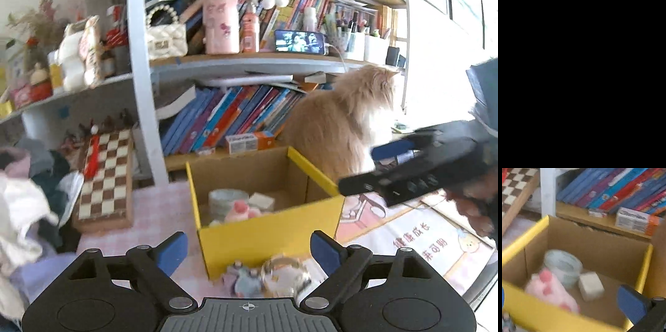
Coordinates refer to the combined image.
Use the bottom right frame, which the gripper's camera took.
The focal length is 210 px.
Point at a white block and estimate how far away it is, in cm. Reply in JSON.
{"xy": [591, 285], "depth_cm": 41.3}
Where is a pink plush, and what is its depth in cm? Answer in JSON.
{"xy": [553, 289], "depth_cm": 35.1}
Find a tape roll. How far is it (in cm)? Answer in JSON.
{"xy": [564, 266], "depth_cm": 43.5}
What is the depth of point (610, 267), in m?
0.455
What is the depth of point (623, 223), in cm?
57.3
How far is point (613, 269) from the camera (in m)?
0.455
